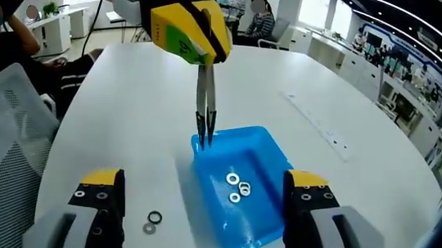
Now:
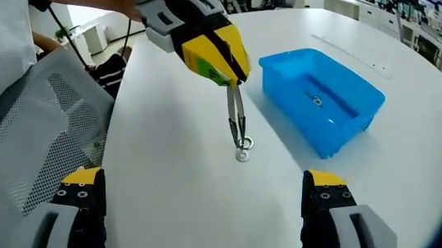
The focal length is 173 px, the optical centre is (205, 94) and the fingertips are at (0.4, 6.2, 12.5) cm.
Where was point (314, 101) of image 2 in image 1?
[242, 189]
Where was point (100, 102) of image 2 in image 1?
[46, 124]
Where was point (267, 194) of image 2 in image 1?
out of view
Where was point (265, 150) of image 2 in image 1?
[173, 231]
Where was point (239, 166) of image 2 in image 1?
[145, 237]
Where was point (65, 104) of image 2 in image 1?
[15, 121]
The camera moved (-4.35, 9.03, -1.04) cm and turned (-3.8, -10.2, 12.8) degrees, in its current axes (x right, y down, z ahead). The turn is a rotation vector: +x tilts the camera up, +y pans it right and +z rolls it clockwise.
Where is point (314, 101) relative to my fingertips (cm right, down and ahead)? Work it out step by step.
In image 1: (242, 189)
Lens distortion: too large to triangulate
Depth by eye ≈ 21.7 cm
Right of the camera ≈ 15.9 cm
Down from the camera ≈ 1.0 cm
From the fingertips = (right, down, depth) − fingertips = (15.9, 1.0, 21.7) − (0.4, 6.2, 12.5) = (15.5, -5.2, 9.2) cm
Is that point where the fingertips would close? no
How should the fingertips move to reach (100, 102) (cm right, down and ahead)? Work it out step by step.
In image 1: (46, 124)
Lens distortion: too large to triangulate
Depth by eye ≈ 28.7 cm
Right of the camera ≈ -20.2 cm
Down from the camera ≈ 1.6 cm
From the fingertips = (right, down, depth) − fingertips = (-20.2, 1.6, 28.7) − (0.4, 6.2, 12.5) = (-20.6, -4.6, 16.2) cm
Is that point where the fingertips would close? no
